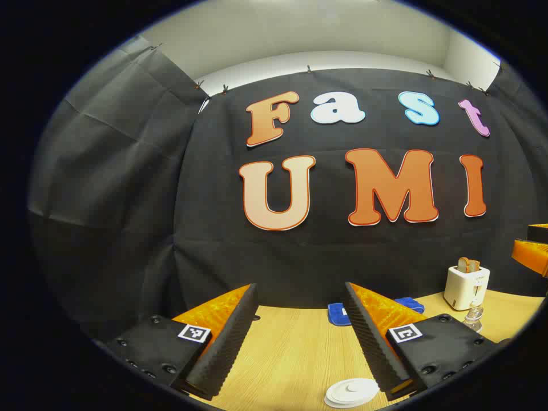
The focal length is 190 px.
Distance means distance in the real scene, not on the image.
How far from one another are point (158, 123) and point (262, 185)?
602mm

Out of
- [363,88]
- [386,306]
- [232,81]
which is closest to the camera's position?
[386,306]

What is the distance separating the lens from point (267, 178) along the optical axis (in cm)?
73.3

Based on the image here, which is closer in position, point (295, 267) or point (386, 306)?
point (386, 306)

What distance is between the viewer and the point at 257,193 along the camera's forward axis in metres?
0.737

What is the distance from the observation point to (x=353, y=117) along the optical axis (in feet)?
2.102

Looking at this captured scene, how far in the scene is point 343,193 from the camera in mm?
630

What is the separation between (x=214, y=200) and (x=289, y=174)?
34.8 centimetres

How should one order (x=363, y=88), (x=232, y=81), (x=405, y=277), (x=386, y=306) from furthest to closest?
(x=232, y=81)
(x=363, y=88)
(x=405, y=277)
(x=386, y=306)

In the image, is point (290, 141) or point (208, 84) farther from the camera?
point (208, 84)

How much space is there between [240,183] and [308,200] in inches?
11.87

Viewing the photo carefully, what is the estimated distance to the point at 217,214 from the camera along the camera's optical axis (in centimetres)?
76.4

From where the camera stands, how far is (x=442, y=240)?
0.447 m

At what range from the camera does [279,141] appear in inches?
28.91

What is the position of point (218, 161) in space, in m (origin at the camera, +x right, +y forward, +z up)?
(-0.266, 0.812, 0.234)

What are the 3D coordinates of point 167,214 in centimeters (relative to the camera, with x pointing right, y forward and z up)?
(-46.9, 70.3, -4.3)

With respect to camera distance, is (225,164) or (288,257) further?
(225,164)

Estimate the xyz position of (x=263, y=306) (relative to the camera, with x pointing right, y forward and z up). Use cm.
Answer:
(-6.2, 68.8, -50.1)

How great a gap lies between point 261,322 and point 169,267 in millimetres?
461

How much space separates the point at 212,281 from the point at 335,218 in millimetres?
612

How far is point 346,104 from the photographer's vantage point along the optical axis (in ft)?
2.141

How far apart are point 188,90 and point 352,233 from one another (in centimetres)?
120.9

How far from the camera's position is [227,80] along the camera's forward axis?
2.921 feet
